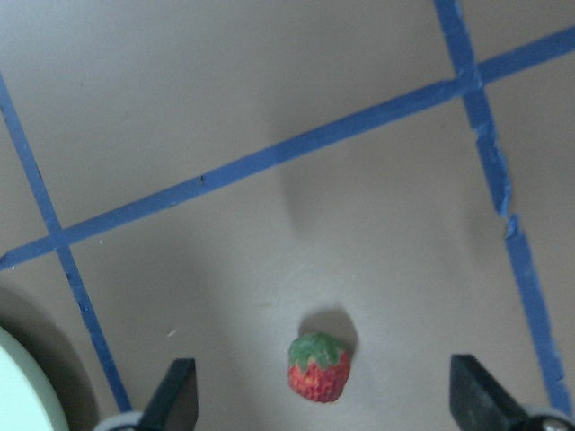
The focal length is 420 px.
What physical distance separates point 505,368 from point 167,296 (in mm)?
177

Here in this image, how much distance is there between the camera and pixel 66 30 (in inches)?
8.81

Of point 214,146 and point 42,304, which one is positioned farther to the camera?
point 42,304

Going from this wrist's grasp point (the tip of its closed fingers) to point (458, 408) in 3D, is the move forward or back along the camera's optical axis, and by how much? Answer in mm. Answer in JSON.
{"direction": "back", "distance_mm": 22}

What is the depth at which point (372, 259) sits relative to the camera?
20.5 centimetres

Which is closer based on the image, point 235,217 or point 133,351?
point 235,217

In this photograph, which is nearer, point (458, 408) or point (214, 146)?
point (458, 408)

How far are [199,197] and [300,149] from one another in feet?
0.196

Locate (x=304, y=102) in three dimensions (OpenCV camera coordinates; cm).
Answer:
(0.7, -5.5, 20.1)

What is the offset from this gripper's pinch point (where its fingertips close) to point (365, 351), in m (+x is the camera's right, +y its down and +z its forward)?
(0.027, 0.011, 0.052)

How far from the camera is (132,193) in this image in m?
0.230

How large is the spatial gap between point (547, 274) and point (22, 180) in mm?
284

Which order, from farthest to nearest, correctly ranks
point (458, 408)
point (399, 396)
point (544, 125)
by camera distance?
point (399, 396)
point (544, 125)
point (458, 408)

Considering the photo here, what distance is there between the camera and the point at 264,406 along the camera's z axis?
230 mm

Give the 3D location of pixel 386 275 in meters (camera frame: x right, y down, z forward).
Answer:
(0.048, 0.029, 0.204)

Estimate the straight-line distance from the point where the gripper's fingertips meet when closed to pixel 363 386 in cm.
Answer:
6.8

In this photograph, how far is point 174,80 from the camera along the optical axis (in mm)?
214

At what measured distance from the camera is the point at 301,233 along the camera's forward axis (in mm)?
211

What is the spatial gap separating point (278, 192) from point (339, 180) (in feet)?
0.101

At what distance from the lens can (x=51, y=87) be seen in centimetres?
23.2

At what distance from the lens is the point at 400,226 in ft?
0.654

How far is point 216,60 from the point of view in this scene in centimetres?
20.8

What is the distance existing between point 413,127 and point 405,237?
0.051 meters

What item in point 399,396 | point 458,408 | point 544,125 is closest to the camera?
point 458,408

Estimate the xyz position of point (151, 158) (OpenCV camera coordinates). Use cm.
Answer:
(-7.4, -3.1, 22.4)

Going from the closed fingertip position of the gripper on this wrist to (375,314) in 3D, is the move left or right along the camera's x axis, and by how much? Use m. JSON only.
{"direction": "right", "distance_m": 0.031}

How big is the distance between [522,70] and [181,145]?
0.537 feet
